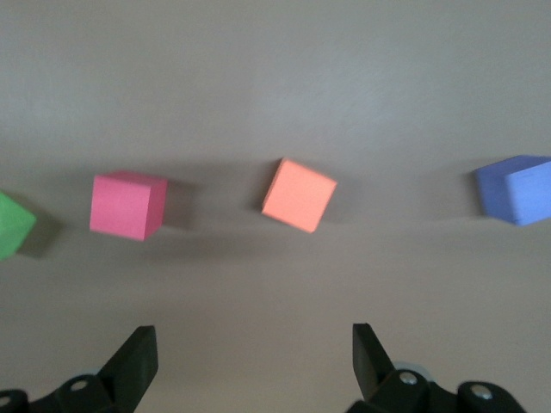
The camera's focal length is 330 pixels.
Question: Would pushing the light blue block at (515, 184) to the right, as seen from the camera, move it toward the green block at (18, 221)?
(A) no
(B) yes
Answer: A

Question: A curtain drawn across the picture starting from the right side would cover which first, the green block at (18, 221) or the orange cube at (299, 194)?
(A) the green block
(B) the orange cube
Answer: B

